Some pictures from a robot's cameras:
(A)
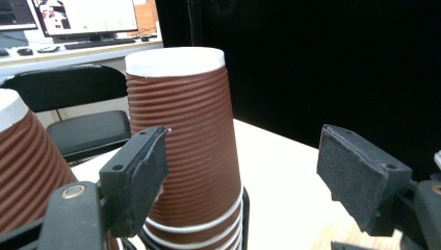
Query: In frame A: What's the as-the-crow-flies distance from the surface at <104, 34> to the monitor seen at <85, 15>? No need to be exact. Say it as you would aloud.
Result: one hundred seventy-two millimetres
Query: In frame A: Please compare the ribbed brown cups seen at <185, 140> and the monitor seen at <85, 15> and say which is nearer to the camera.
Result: the ribbed brown cups
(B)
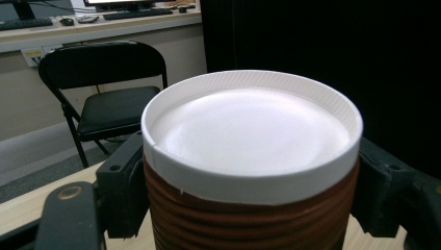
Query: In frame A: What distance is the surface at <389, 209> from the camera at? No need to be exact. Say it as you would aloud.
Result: seventy-one millimetres
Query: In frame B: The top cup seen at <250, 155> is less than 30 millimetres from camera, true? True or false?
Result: false
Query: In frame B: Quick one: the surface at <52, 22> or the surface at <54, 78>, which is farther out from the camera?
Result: the surface at <52, 22>
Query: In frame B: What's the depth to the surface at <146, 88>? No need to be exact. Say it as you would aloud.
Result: one thousand two hundred eighty-two millimetres
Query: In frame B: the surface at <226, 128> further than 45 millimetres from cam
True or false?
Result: true
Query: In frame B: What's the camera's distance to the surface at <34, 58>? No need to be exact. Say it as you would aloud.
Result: one thousand one hundred twenty-one millimetres
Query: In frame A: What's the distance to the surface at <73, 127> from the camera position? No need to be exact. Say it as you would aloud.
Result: one thousand one hundred forty-two millimetres
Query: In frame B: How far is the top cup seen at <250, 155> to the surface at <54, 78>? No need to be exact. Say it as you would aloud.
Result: nine hundred ninety-one millimetres
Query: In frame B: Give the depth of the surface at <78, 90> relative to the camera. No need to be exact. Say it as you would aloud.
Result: one thousand three hundred thirty-three millimetres
